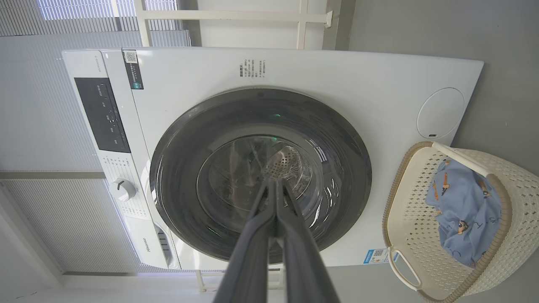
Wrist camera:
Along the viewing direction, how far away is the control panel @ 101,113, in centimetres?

39.0 centimetres

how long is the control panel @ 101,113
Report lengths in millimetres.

145 millimetres

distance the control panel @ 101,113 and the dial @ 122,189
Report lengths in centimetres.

16.7 centimetres

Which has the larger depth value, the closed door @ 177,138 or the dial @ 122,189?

The dial

